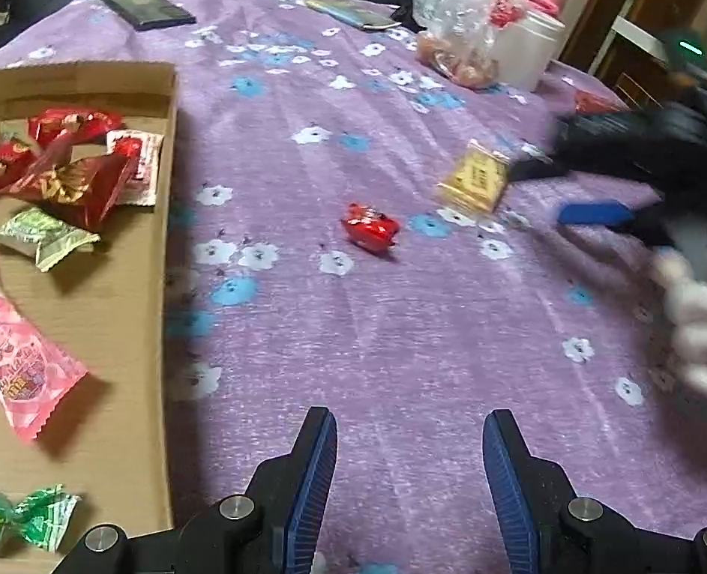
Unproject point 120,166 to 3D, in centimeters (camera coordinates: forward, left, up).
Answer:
(21.3, 12.2, 6.3)

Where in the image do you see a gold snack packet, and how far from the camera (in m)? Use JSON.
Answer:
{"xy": [474, 181], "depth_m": 0.316}

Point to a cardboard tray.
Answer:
(166, 243)

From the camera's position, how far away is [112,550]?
64mm

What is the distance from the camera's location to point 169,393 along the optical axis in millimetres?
166

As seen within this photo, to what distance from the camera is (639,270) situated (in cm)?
31.7

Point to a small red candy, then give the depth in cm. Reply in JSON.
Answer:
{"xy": [370, 226], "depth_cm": 24.2}

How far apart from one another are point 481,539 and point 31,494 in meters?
0.161

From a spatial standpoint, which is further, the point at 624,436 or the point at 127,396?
the point at 624,436

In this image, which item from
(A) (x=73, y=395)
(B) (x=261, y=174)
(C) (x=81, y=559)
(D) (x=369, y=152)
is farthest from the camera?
(D) (x=369, y=152)

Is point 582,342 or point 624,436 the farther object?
point 582,342

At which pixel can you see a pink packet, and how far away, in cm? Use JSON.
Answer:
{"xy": [10, 348], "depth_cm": 13.4}

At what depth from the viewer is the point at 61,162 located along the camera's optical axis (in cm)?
19.2

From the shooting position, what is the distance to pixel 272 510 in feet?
0.257

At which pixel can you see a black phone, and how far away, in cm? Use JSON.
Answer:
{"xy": [148, 7], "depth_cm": 43.5}

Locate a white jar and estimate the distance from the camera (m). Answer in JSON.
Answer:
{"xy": [530, 49], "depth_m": 0.476}

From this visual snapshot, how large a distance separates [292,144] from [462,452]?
22.4cm

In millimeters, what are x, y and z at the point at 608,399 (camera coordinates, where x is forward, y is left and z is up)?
(216, -136, -60)

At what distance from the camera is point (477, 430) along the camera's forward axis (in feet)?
0.615

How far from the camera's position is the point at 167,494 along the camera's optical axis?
11.2 centimetres

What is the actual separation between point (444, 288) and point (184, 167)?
0.559 ft

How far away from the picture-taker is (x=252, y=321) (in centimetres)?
20.0

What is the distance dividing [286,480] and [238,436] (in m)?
0.083
